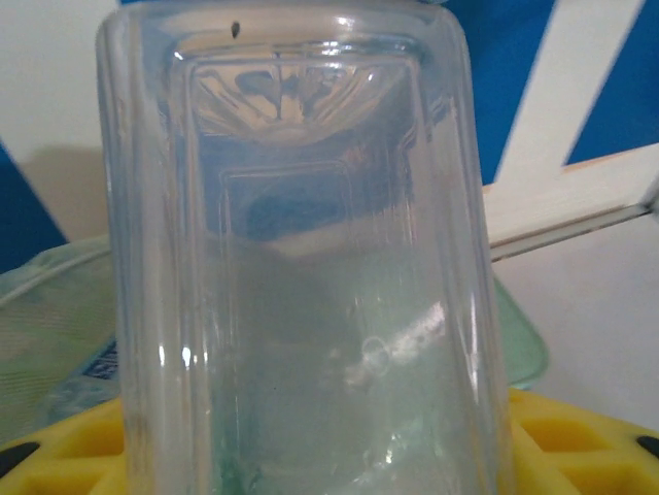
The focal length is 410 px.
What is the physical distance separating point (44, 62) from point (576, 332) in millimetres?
666

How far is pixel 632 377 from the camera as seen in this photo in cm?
51.0

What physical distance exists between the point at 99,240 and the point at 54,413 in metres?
0.116

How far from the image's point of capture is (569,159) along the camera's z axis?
608 millimetres

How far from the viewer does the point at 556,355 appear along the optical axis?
534mm

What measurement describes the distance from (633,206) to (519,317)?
48.6cm

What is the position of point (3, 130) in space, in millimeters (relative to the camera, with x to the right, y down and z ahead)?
(-266, -95, 327)

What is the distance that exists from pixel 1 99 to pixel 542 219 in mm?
730

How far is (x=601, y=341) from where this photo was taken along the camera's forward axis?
0.547 metres

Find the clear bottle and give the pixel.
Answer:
(308, 268)

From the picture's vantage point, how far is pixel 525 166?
585 mm

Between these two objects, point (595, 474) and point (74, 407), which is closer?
point (595, 474)

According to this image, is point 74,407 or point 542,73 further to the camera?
point 542,73

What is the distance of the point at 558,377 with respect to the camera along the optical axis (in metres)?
0.512

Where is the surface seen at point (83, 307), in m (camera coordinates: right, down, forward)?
(-0.182, 0.045, 0.297)

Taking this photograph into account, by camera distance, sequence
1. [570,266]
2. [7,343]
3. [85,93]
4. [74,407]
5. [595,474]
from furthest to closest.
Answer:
1. [570,266]
2. [85,93]
3. [7,343]
4. [74,407]
5. [595,474]

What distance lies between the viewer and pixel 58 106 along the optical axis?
0.329 meters

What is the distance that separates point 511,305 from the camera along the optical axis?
480mm
